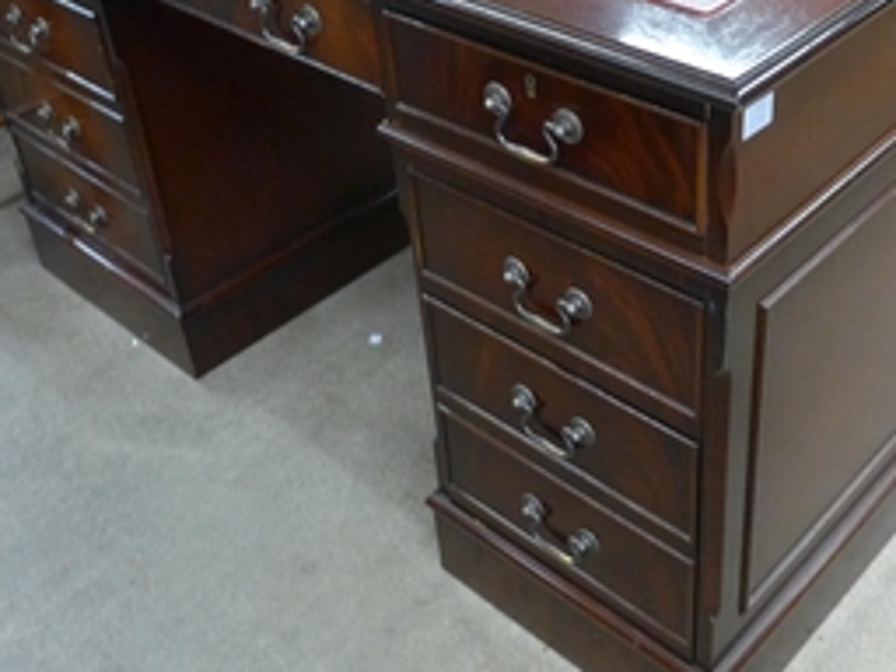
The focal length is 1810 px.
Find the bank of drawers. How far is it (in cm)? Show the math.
Location: (558, 320)
Edge pixels: (495, 54), (677, 649)
Size in the image = √((677 − 495)² + (649 − 54)²) = 622 px
True size ≈ 70.5 cm
Distance = focal length × true size ÷ size in the image = 1810 × 70.5 ÷ 622 = 205.2 cm
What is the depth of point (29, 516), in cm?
261.4
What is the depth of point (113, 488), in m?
2.652
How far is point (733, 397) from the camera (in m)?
1.934
